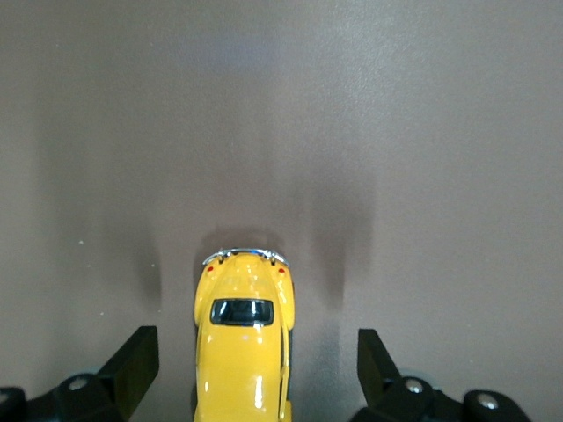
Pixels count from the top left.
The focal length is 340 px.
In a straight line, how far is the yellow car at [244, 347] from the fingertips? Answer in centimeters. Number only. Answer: 2.1
